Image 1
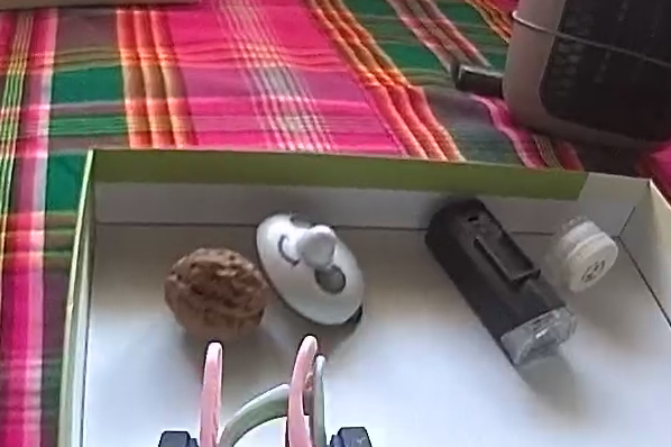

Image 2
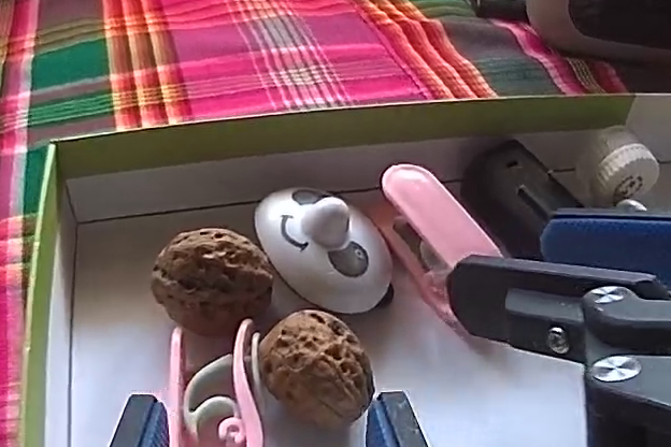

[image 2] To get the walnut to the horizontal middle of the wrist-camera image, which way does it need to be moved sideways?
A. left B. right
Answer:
B
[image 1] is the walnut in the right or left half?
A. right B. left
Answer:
B
